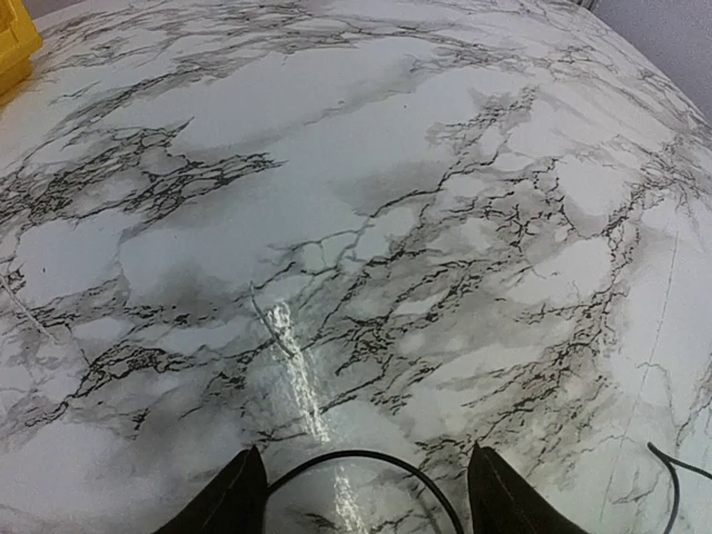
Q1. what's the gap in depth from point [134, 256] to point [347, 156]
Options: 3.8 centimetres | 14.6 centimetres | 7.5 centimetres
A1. 3.8 centimetres

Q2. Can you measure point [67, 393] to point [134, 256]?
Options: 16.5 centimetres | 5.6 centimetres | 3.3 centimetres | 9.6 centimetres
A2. 5.6 centimetres

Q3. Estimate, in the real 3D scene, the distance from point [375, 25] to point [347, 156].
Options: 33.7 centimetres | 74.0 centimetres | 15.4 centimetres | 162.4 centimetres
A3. 15.4 centimetres

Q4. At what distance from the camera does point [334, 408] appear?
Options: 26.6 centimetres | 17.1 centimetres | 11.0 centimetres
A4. 11.0 centimetres

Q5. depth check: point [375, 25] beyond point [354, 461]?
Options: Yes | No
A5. Yes

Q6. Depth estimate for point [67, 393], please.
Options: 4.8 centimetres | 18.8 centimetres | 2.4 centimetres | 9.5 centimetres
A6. 9.5 centimetres

